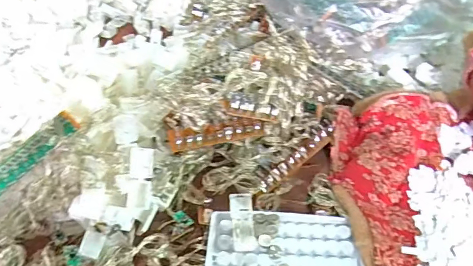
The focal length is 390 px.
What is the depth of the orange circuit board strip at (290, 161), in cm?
39.8
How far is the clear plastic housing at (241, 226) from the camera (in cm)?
34.3
